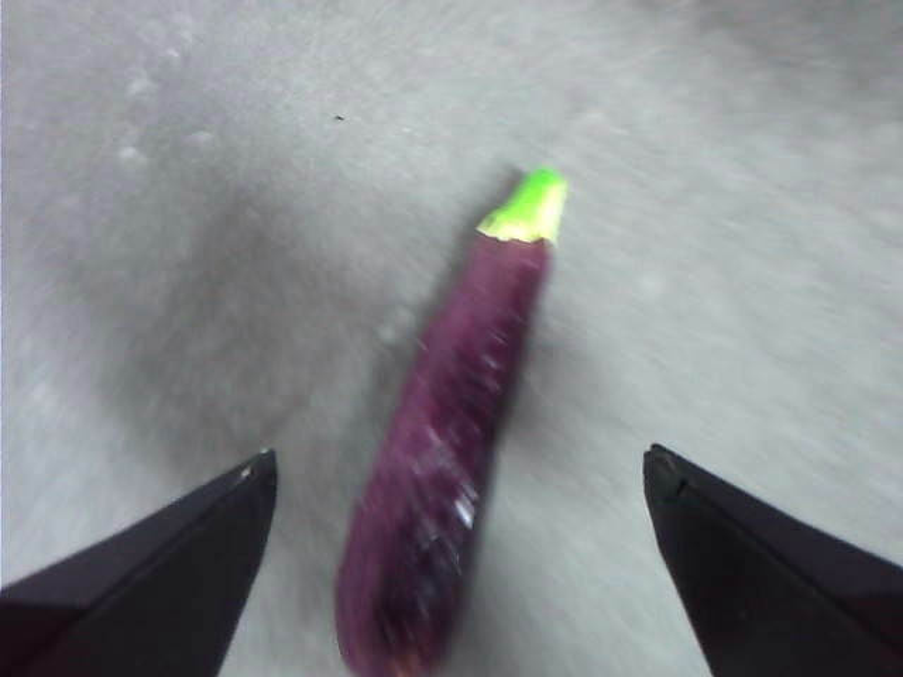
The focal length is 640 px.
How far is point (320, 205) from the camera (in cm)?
26.5
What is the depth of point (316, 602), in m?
0.234
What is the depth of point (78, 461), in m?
0.254
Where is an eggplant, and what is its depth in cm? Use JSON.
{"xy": [452, 439], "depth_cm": 20.8}
